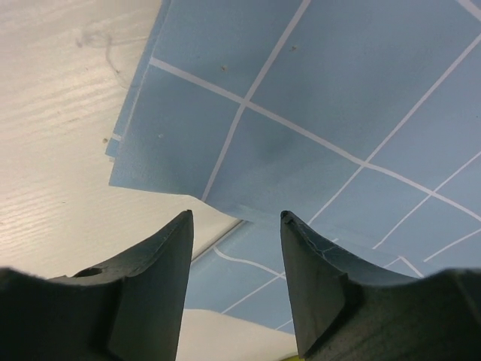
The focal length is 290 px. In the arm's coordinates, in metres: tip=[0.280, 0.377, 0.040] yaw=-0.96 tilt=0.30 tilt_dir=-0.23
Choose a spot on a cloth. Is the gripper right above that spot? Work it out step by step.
Cloth: at (316, 90)
Where the gripper would land: (226, 181)
Offset right in the image ≈ 0.046 m
Offset up in the image ≈ 0.052 m
Image right, in the arm's axes = (cos(yaw), sin(yaw)) = (cos(-0.96), sin(-0.96)) = (0.574, -0.819)
Image up, in the arm's axes = (-sin(yaw), cos(yaw)) = (0.819, 0.574)
Move = offset right × image right + offset up × image up = 0.046 × (0.574, -0.819) + 0.052 × (0.819, 0.574) = (0.069, -0.008) m
Goal = tip + move = (0.280, 0.377) + (0.069, -0.008) = (0.349, 0.369) m
Distance to move = √(0.069² + (-0.008)²) = 0.069 m
Lined up (within 0.02 m)? 0.069 ≥ 0.02, so no
